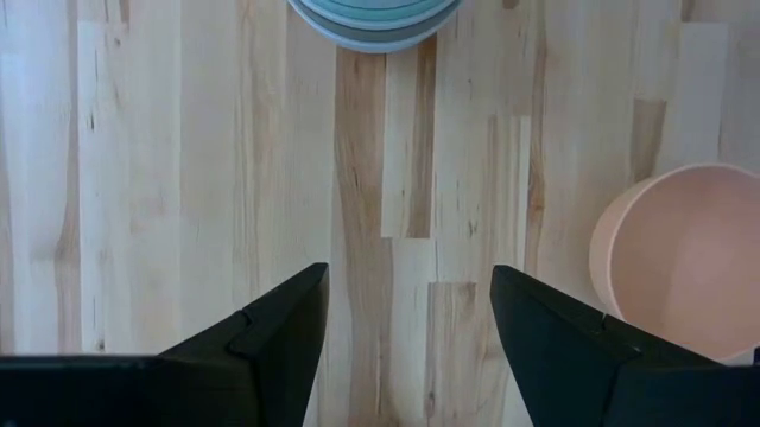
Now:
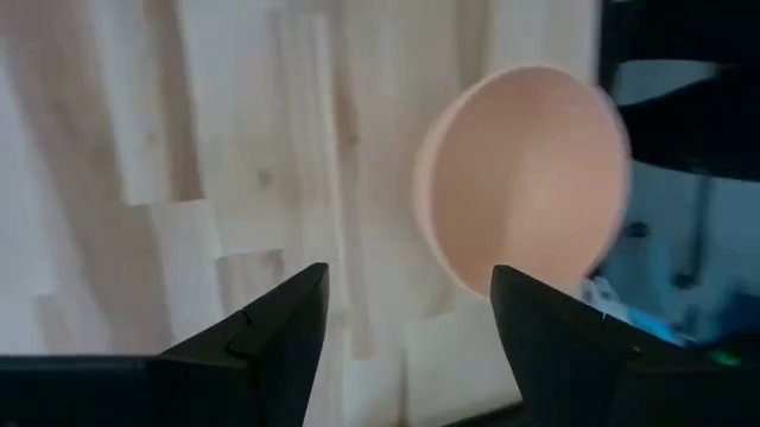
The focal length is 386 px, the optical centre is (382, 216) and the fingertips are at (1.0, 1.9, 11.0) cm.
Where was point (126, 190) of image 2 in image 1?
[381, 226]
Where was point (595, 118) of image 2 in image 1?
out of view
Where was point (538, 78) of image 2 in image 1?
[712, 176]
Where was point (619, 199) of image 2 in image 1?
out of view
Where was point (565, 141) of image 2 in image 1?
[735, 228]
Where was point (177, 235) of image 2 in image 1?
[407, 261]
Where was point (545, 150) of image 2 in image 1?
[712, 234]
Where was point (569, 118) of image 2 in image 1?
[741, 208]
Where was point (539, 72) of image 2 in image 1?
[714, 171]
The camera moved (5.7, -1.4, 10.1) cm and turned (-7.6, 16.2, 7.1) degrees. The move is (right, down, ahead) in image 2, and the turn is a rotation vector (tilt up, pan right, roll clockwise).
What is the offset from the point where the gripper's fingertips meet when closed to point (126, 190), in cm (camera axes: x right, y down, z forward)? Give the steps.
In image 1: (381, 226)
Lens distortion: small
Without the rotation = (381, 226) rotated by (7.6, -16.2, -7.1) degrees = (267, 181)
Shift in x = 267 - 126 = 141 px
Pixels from centre = 267 - 382 = -115 px
Depth = (focal length * move right - pixels from centre * move ahead) / shift = (386 * 5.7 - (-115) * 10.1) / 141 = (2200.2 - (-1161.5)) / 141 = 3361.7 / 141 = 23.8 cm
Right of the camera ~ -16.0 cm
Down from the camera ~ -1.6 cm
From the fingertips = (right, down, depth) - fingertips = (-16.0, -1.6, 23.8) - (1.0, 1.9, 11.0) = (-17.0, -3.5, 12.8) cm
Between the fingers? no
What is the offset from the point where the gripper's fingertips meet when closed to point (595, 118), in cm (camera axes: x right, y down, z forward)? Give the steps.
In image 1: out of view, so can't triangulate
Depth ~ 25.5 cm
Right of the camera ~ 14.2 cm
Down from the camera ~ -6.6 cm
From the fingertips = (right, down, depth) - fingertips = (14.2, -6.6, 25.5) - (1.0, 1.9, 11.0) = (13.2, -8.5, 14.5) cm
Between the fingers? no
